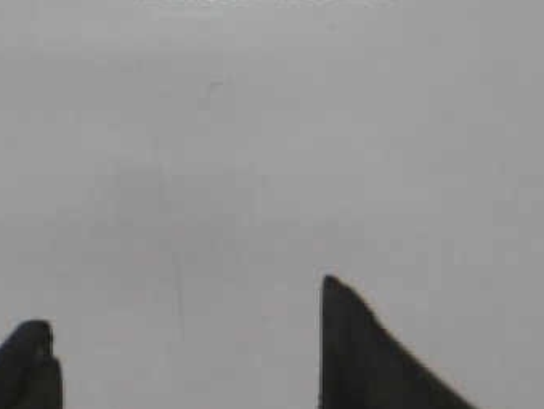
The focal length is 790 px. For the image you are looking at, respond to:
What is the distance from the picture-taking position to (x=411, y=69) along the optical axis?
340 millimetres

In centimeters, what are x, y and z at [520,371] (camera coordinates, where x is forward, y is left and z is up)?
(37.9, -11.0, -7.4)

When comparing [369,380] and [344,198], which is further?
[344,198]

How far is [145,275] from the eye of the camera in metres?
0.350

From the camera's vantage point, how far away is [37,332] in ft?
0.348

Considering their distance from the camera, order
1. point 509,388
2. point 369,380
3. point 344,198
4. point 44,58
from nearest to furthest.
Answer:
point 369,380
point 44,58
point 344,198
point 509,388

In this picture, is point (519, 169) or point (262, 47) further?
point (519, 169)

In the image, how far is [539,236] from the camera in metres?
0.364

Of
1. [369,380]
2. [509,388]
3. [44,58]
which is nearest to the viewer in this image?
[369,380]

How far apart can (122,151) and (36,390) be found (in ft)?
0.803

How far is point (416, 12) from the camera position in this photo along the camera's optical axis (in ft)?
1.097

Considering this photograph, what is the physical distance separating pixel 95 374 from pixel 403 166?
0.167 meters

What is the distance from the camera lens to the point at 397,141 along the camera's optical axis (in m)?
0.346

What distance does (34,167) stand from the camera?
0.334 m

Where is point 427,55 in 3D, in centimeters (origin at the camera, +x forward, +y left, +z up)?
(33.9, -6.5, 6.3)

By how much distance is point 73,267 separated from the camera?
1.136 feet

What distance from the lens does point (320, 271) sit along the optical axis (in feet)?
1.173

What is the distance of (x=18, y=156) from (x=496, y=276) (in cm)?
21.6

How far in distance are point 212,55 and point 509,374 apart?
0.646 feet

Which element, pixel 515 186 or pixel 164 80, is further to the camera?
pixel 515 186

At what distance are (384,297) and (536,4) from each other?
0.140 m

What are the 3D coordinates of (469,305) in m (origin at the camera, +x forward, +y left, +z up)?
(0.368, -0.086, -0.044)

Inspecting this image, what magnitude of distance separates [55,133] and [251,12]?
98 millimetres
